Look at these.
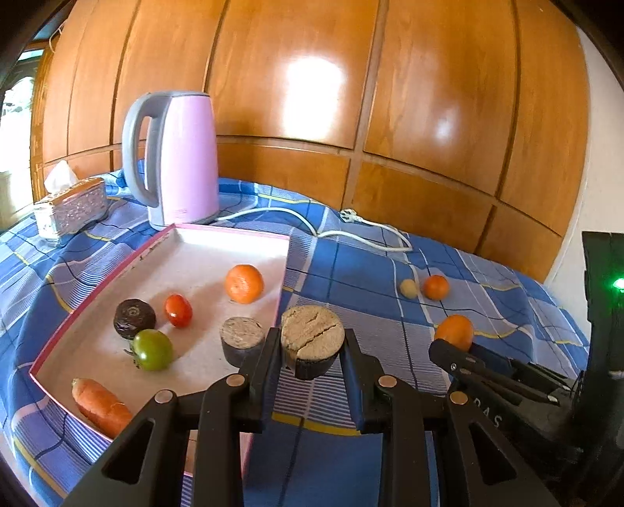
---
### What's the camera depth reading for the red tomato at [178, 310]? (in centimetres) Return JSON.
{"value_cm": 18.6}

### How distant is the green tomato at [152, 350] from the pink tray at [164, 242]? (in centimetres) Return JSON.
{"value_cm": 20.8}

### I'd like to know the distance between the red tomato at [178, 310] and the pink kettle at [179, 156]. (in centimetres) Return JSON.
{"value_cm": 26.3}

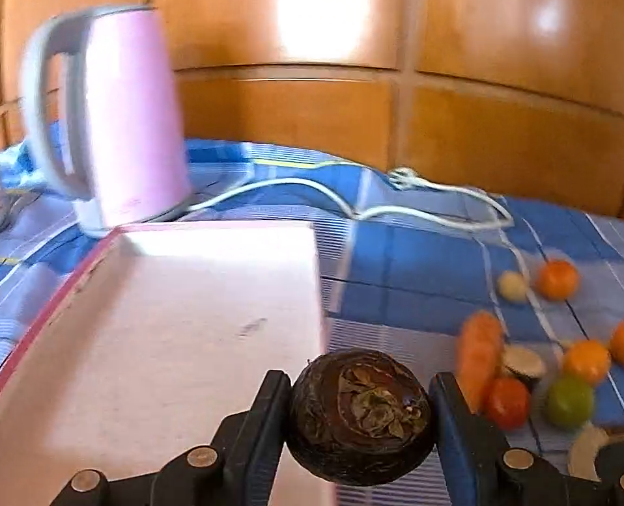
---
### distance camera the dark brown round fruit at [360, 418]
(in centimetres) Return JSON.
{"value_cm": 9.3}

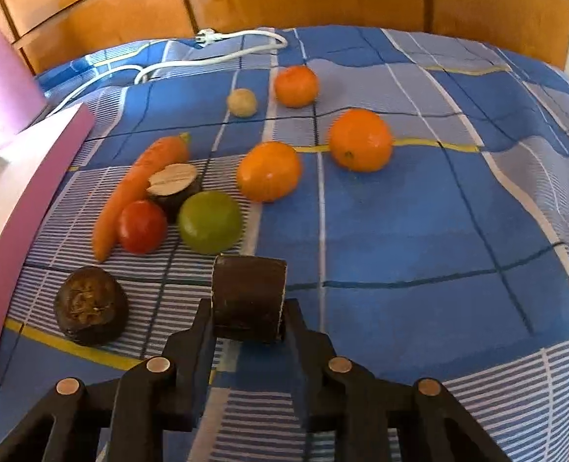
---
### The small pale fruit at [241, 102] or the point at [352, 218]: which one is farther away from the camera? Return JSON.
{"value": "small pale fruit at [241, 102]"}

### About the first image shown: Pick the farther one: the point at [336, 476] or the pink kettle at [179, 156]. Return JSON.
{"value": "pink kettle at [179, 156]"}

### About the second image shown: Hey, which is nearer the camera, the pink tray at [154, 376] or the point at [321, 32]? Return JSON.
{"value": "pink tray at [154, 376]"}

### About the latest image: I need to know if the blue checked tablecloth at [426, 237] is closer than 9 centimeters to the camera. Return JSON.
{"value": false}

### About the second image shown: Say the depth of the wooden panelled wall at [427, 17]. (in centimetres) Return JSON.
{"value_cm": 45.0}

